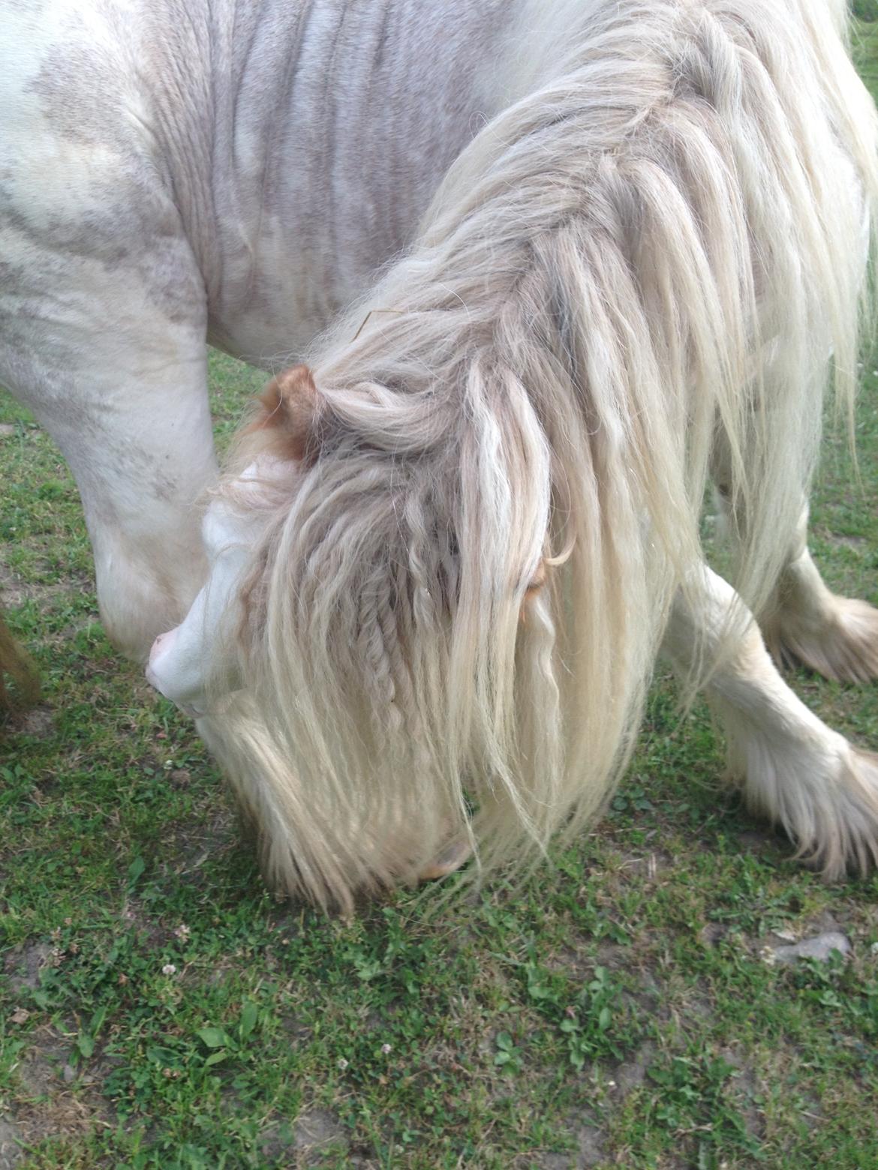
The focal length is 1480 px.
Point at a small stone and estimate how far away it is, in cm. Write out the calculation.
Position in the image: (813, 948)
Edges: (774, 955), (849, 942)
Size in the image = √((849 - 774)² + (955 - 942)²) = 76 px
Physical size ≈ 9.0 cm
Distance = focal length · physical size / size in the image = 1480 · 9.0 / 76 = 175.3 cm
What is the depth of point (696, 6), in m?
1.282
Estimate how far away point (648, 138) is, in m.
1.217
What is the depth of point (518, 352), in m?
1.181
